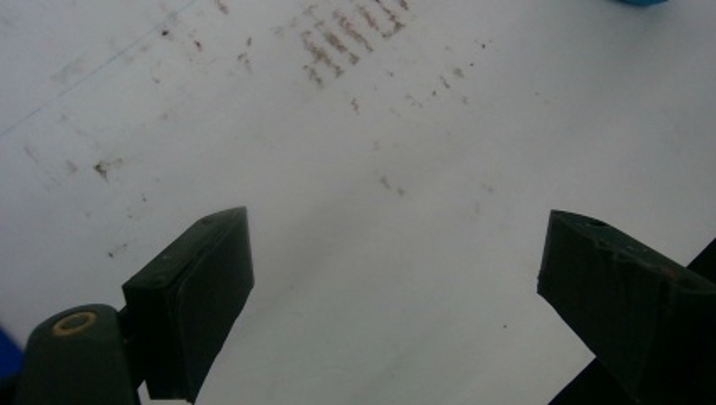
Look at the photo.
For this image, determine the depth of the point at (63, 225). Roughly is fine.
Answer:
The camera is 18 cm from the point at (63, 225).
depth of the point at (277, 253)
Roughly is fine.
Answer:
The point at (277, 253) sits about 19 cm away.
How long would a straight line from the point at (379, 299) to the point at (58, 167) be? Roughly is fine.
Answer:
~17 cm
Where along the depth axis is the point at (271, 176), counting from the camera? Roughly is fine.
Answer:
The depth is 19 cm.
What depth does the camera see the point at (32, 191) at? Roughly is fine.
Answer:
About 18 cm from the camera.
So how far away from us is the point at (379, 299) in this picture? Roughly is fine.
Answer:
Roughly 20 cm from the viewpoint.
Estimate the camera's range to the point at (330, 351). Roughly is fine.
Answer:
Maybe 19 cm.
